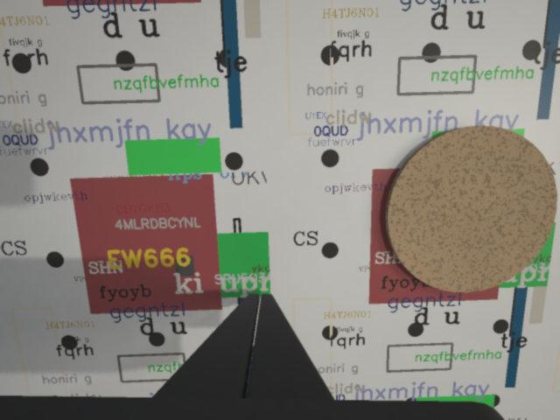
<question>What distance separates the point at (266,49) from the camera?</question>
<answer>0.153 meters</answer>
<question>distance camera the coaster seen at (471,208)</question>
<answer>0.166 meters</answer>
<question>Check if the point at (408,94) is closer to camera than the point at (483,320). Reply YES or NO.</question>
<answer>YES</answer>
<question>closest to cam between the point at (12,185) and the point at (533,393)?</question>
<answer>the point at (12,185)</answer>
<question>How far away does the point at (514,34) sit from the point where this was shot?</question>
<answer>0.154 meters</answer>
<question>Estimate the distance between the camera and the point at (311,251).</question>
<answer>0.173 meters</answer>
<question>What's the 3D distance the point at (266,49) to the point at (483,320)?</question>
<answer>0.187 meters</answer>
